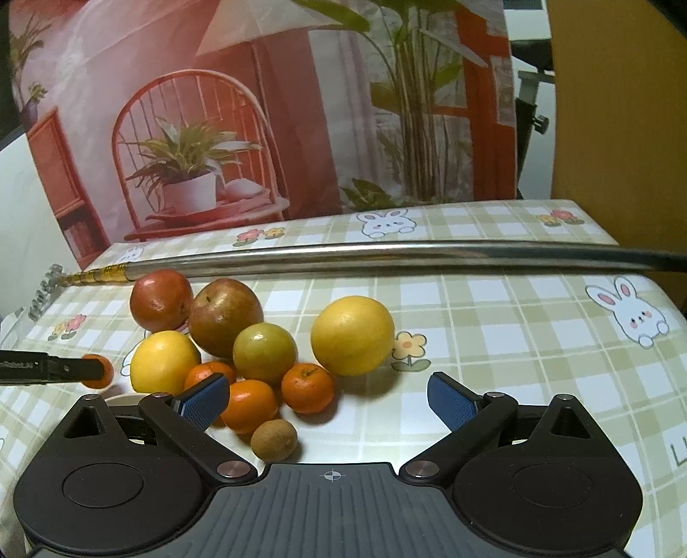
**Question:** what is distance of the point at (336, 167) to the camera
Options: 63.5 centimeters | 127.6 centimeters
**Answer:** 63.5 centimeters

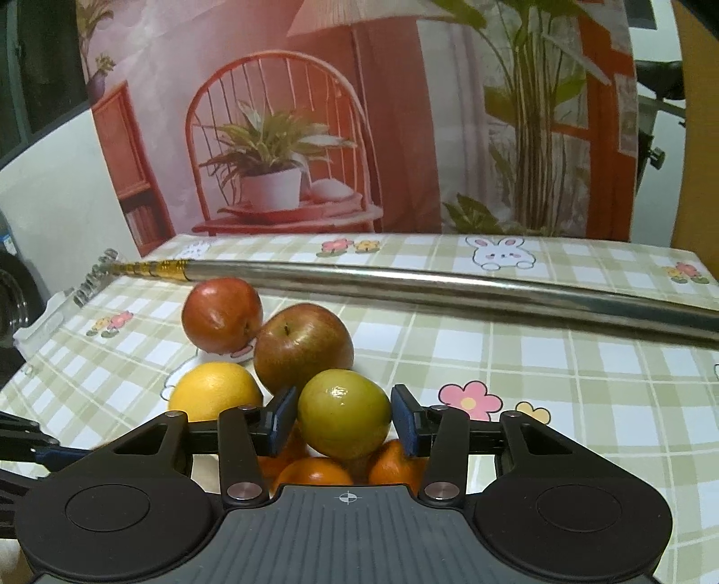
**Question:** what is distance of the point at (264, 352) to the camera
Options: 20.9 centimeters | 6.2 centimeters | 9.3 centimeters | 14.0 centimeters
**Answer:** 20.9 centimeters

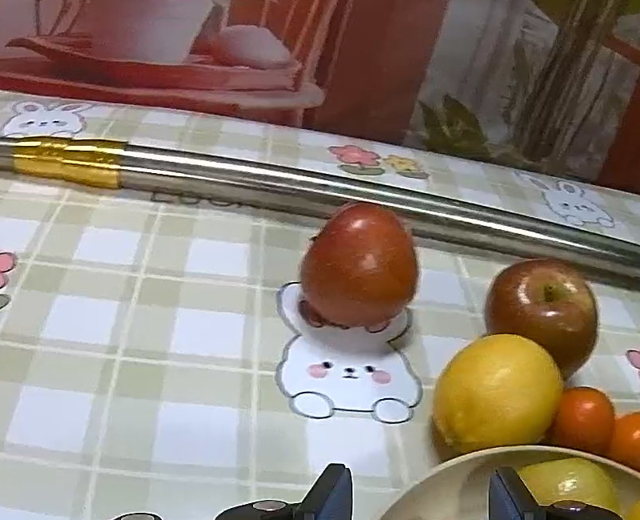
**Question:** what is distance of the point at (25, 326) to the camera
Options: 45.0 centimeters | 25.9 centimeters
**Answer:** 25.9 centimeters

